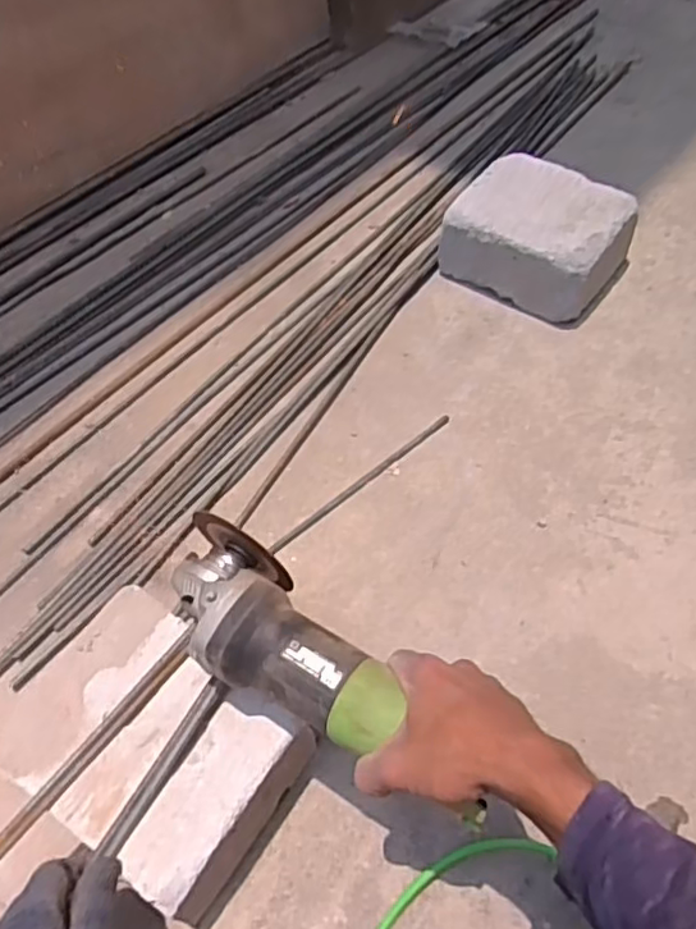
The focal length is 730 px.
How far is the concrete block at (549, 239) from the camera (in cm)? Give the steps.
Endpoints: (454, 199), (620, 268)
True size ≈ 23.1 cm
Apparent size = √((620 − 454)² + (268 − 199)²) = 180 px
Depth = focal length × true size / apparent size = 730 × 23.1 / 180 = 93.7 cm
